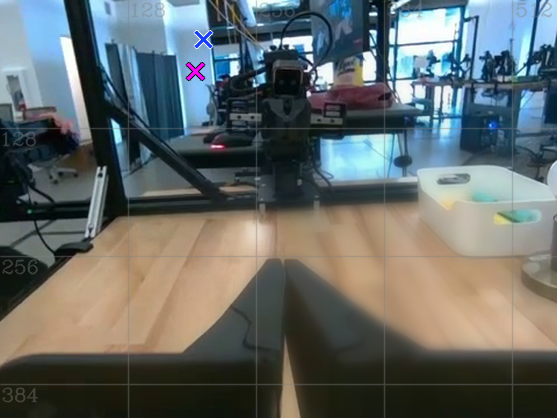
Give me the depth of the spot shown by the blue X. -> 4.59 m
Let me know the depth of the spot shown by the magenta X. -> 4.74 m
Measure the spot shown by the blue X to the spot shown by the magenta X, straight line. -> 0.40 m
